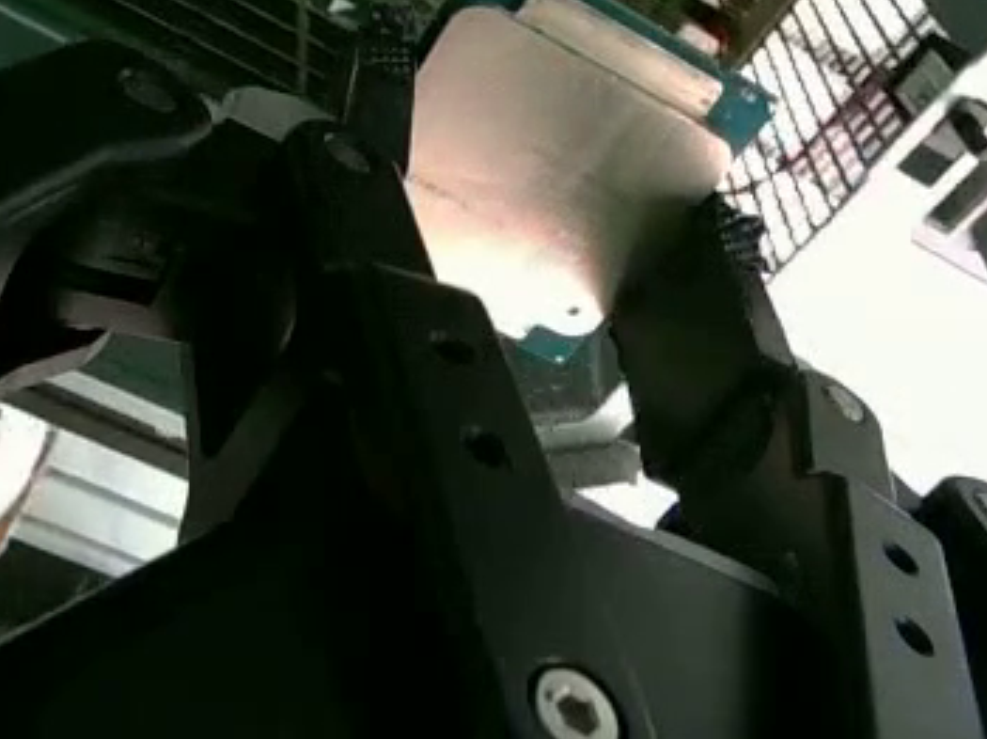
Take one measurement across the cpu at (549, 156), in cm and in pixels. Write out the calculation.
Physical size ≈ 4.1 cm
Opposite edges: (418, 67), (665, 235)
Apparent size = sqrt((665 - 418)^2 + (235 - 67)^2) = 299 px
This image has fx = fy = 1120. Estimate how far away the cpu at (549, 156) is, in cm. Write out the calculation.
Depth = focal length * physical size / apparent size = 1120 * 4.1 / 299 = 15.4 cm
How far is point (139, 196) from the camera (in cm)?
10.0
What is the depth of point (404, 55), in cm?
13.9
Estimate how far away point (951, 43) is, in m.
0.22
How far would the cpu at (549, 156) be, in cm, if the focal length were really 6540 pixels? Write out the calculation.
Depth = focal length * physical size / apparent size = 6540 * 4.1 / 299 = 89.7 cm
